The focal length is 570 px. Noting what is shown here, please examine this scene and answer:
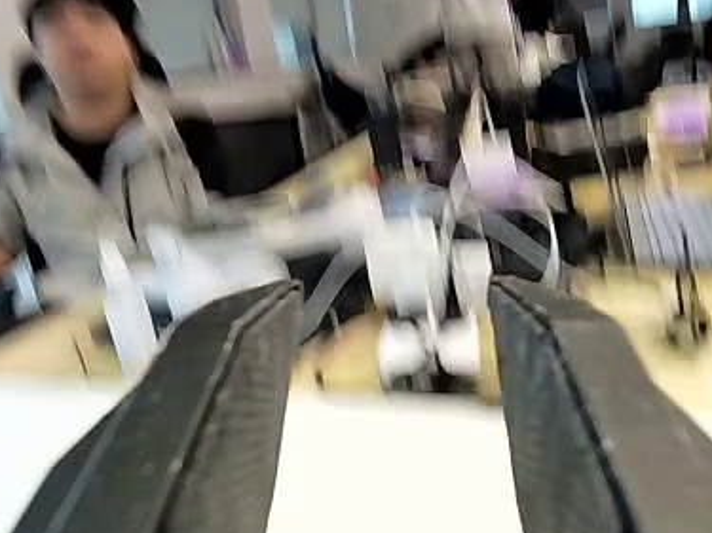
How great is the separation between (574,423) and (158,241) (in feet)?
2.34

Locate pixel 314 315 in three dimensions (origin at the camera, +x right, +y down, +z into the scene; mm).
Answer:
(-44, 53, 620)

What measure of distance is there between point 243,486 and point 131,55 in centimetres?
109.0

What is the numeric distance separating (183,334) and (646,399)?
56mm

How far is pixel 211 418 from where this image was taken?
0.210ft

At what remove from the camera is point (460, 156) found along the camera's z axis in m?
1.01

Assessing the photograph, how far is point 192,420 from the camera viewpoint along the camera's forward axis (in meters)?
0.06

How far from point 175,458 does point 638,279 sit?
676 millimetres

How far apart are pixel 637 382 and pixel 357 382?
0.47 m

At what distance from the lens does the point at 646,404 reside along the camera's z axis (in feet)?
0.20

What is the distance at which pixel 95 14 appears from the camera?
966 mm

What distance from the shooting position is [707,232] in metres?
0.72

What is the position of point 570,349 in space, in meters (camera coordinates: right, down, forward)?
(0.025, 0.010, 0.067)

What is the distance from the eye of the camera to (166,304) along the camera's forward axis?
67.0cm

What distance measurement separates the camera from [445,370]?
489 millimetres

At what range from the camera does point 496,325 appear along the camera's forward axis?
94 millimetres

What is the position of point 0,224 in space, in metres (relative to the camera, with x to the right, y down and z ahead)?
(-0.656, -0.078, 1.119)
